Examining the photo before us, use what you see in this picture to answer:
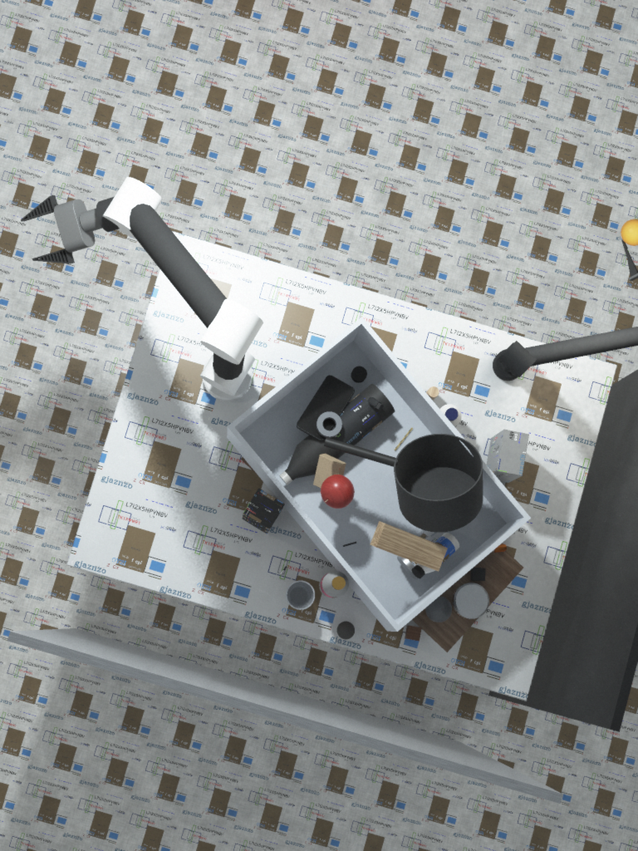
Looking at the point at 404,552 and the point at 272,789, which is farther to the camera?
the point at 272,789

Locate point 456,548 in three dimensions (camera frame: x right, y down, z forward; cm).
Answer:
(32.0, 28.7, 363.2)

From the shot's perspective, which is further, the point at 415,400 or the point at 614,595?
the point at 415,400

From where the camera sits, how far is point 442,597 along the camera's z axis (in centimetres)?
368.4

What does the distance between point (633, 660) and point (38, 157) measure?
8.105ft

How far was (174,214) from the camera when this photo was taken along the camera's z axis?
15.306 ft

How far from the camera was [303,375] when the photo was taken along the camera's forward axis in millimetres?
3645

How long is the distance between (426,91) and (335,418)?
5.007 feet

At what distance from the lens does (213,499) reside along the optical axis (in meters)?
3.726

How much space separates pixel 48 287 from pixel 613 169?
1748 mm

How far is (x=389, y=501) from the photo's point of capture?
12.297 ft

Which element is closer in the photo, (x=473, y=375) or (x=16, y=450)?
(x=473, y=375)

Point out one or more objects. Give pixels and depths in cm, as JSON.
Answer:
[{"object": "box", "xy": [262, 510], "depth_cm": 352.1}, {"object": "pot", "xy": [432, 479], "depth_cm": 362.3}]

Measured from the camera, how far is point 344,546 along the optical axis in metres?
3.725

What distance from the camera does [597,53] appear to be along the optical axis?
4.811 m

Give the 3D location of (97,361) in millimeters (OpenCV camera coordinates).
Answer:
(-653, -187, 4596)

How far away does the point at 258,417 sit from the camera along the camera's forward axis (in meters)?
3.750

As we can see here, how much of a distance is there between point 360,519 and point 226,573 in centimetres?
34.4
